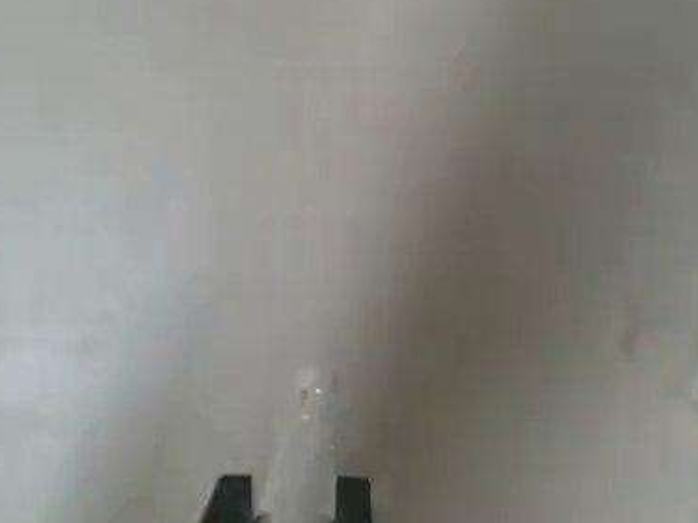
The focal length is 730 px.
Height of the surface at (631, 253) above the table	0mm
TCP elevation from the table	313mm
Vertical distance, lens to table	459mm
